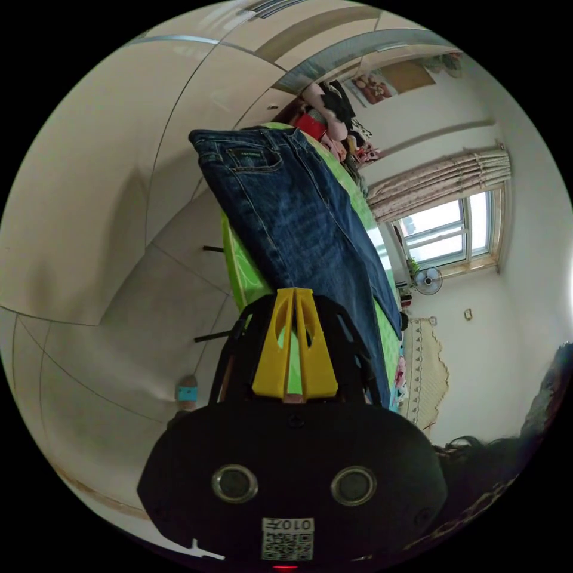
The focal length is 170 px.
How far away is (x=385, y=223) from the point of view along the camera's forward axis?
2137 mm

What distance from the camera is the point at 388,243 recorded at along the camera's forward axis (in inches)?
94.23

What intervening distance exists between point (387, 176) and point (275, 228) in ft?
7.489

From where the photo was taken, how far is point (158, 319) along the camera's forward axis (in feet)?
2.498

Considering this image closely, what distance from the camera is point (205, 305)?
3.266 ft

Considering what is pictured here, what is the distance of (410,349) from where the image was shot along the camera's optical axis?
2.412 metres

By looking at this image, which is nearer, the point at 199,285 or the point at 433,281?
the point at 199,285

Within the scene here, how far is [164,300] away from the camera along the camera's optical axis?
0.804m

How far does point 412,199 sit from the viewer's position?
5.091ft

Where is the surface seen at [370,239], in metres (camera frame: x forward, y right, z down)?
(0.617, 0.335, -0.217)

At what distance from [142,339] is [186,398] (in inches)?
16.99

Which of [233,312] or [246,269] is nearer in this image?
[246,269]

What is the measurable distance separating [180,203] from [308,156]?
0.825 metres

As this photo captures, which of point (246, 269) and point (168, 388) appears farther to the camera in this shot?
point (168, 388)

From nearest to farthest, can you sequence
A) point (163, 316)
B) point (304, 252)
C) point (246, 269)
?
1. point (246, 269)
2. point (304, 252)
3. point (163, 316)

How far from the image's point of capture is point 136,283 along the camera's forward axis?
2.240 feet

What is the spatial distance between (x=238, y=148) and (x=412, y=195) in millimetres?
2263

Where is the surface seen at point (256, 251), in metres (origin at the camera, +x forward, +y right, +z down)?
(0.190, -0.036, -0.048)

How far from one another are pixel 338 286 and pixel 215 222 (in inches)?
44.80

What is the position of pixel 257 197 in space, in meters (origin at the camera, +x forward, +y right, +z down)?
(0.199, -0.040, -0.126)

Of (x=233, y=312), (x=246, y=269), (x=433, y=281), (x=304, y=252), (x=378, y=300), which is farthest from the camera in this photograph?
(x=433, y=281)

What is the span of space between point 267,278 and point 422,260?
3720 mm

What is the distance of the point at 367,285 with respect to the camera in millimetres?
404
